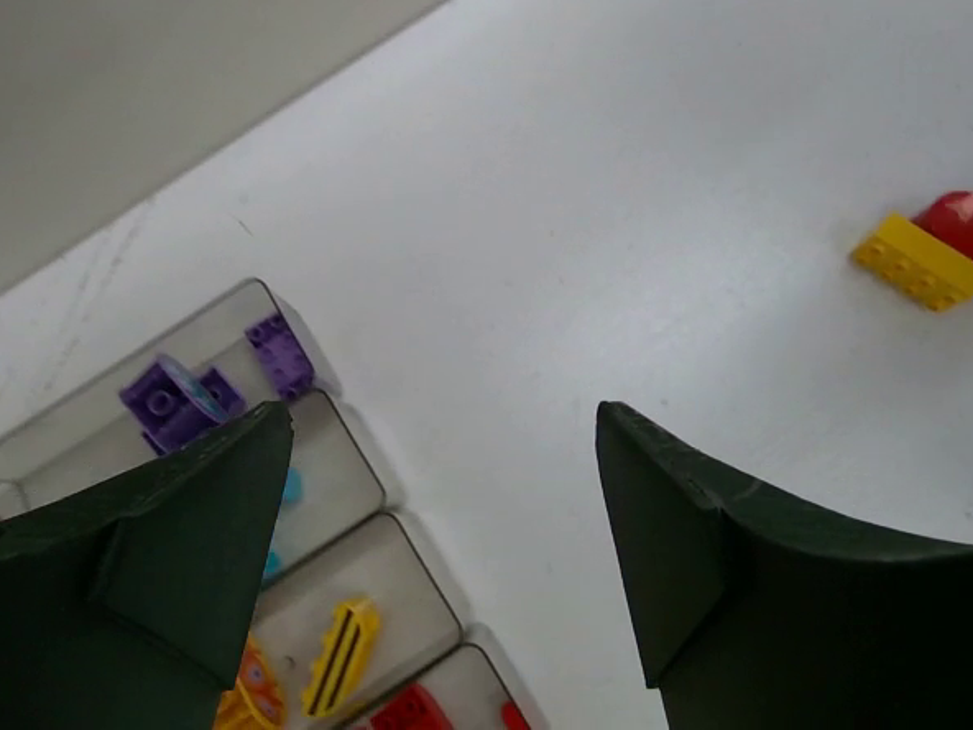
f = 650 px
Suppose the purple lego located at (x=285, y=360) is pushed on its right side, camera view. Does it slide toward the yellow brick located at (x=903, y=254)? no
If the camera pans left, does the purple lego located at (x=285, y=360) leave the frame earlier or later than whatever is at the centre right now? later
Relative to the yellow brick located at (x=903, y=254), does the gripper go away from or toward it when sliding slightly left in the camera's view? away from
